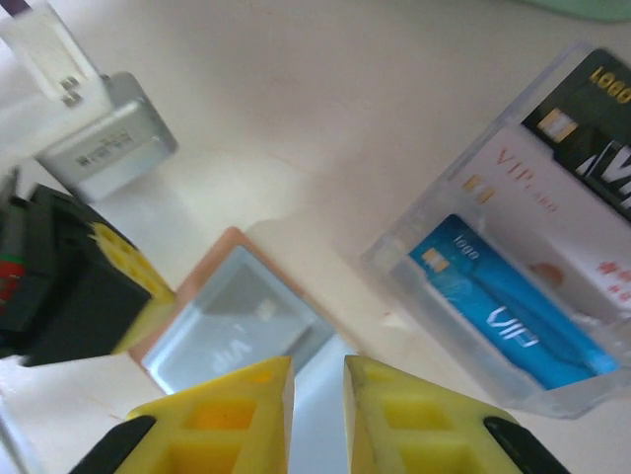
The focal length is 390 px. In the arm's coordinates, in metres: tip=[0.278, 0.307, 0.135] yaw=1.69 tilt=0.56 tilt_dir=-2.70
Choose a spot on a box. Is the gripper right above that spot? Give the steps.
Box: at (388, 268)
Going straight down, the gripper lands at: (360, 313)
Gap right in the picture ≈ 0.015 m
Gap up in the picture ≈ 0.025 m
Picture right, in the arm's axes = (cos(yaw), sin(yaw)) = (cos(1.69), sin(1.69)) = (-0.119, 0.993)
Picture up, in the arm's axes = (-sin(yaw), cos(yaw)) = (-0.993, -0.119)
Move = gap right · picture right + gap up · picture up = 0.015 · (-0.119, 0.993) + 0.025 · (-0.993, -0.119) = (-0.027, 0.012) m
Target = tip + move = (0.278, 0.307) + (-0.027, 0.012) = (0.251, 0.319) m
Distance to move = √((-0.027)² + 0.012²) = 0.030 m
Lined up (within 0.02 m)? 0.030 ≥ 0.02, so no
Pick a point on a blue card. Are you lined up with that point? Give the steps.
Blue card: at (513, 321)
Going straight down, the gripper lands at: (360, 313)
Gap right in the picture ≈ 0.068 m
Gap up in the picture ≈ 0.003 m
Picture right, in the arm's axes = (cos(yaw), sin(yaw)) = (cos(1.69), sin(1.69)) = (-0.119, 0.993)
Picture up, in the arm's axes = (-sin(yaw), cos(yaw)) = (-0.993, -0.119)
Move = gap right · picture right + gap up · picture up = 0.068 · (-0.119, 0.993) + 0.003 · (-0.993, -0.119) = (-0.011, 0.067) m
Target = tip + move = (0.278, 0.307) + (-0.011, 0.067) = (0.267, 0.374) m
Distance to move = √((-0.011)² + 0.067²) = 0.068 m
Lined up (within 0.02 m)? 0.068 ≥ 0.02, so no
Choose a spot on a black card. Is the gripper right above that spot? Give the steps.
Black card: at (596, 118)
Going straight down, the gripper lands at: (360, 313)
Gap right in the picture ≈ 0.090 m
Gap up in the picture ≈ 0.081 m
Picture right, in the arm's axes = (cos(yaw), sin(yaw)) = (cos(1.69), sin(1.69)) = (-0.119, 0.993)
Picture up, in the arm's axes = (-sin(yaw), cos(yaw)) = (-0.993, -0.119)
Move = gap right · picture right + gap up · picture up = 0.090 · (-0.119, 0.993) + 0.081 · (-0.993, -0.119) = (-0.091, 0.080) m
Target = tip + move = (0.278, 0.307) + (-0.091, 0.080) = (0.187, 0.387) m
Distance to move = √((-0.091)² + 0.080²) = 0.121 m
Lined up (within 0.02 m)? 0.121 ≥ 0.02, so no
